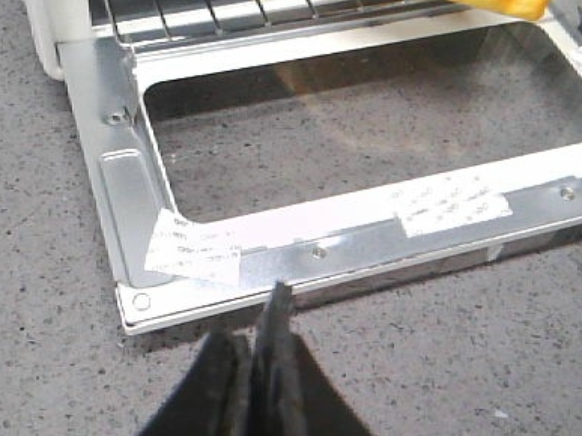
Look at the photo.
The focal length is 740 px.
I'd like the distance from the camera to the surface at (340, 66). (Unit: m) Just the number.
0.428
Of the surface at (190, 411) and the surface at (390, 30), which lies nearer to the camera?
surface at (190, 411)
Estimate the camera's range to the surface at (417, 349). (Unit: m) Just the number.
0.318
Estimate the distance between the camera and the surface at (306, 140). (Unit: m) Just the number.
0.390
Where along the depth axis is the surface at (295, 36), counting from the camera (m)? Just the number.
0.380
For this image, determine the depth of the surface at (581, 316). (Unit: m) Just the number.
0.336
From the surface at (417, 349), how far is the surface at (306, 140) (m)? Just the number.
0.129
